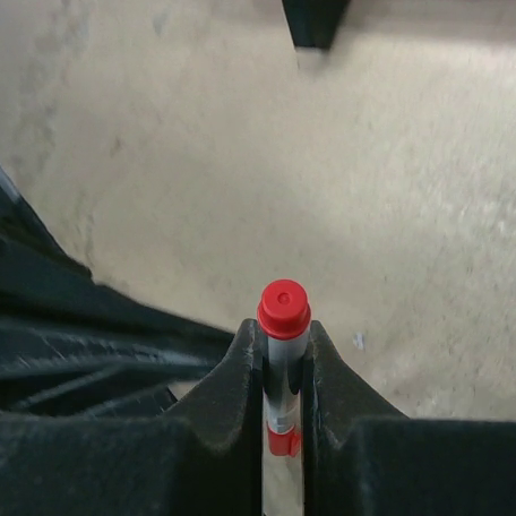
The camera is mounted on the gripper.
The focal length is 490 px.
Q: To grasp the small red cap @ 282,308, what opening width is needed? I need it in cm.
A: 1.1 cm
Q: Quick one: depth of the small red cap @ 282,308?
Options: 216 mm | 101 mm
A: 101 mm
